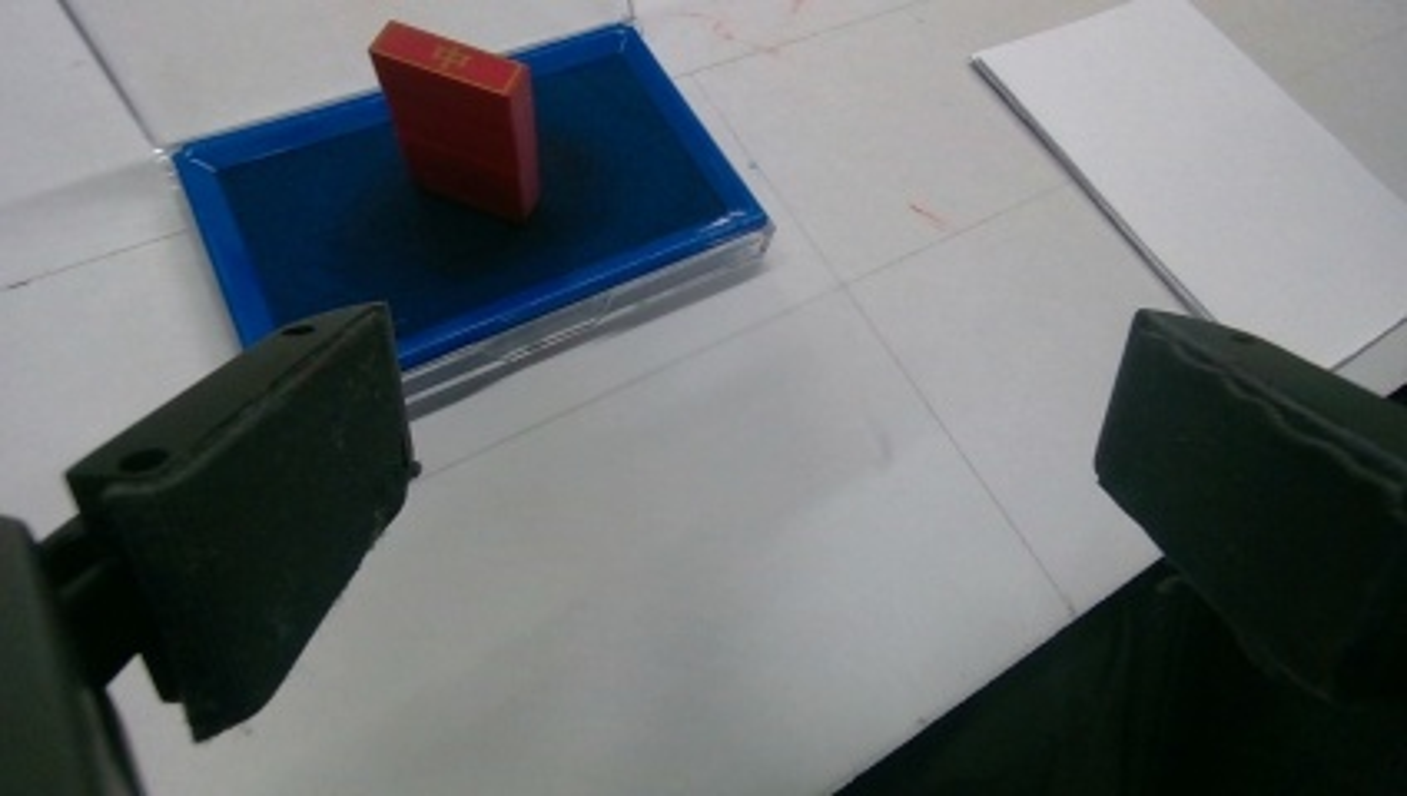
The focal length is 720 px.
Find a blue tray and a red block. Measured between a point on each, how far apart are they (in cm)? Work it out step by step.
Blue tray: at (313, 223), depth ≈ 18.2 cm
Red block: at (452, 114), depth ≈ 16.4 cm
Offset in the image plane ≈ 4.7 cm
Depth offset = 18.2 - 16.4 = 1.8 cm
Distance = √(offset in the image plane² + depth offset²) = √(4.7² + 1.8²) = 5.0 cm
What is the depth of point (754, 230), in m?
0.198
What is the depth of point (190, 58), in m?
0.216
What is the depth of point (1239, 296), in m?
0.226
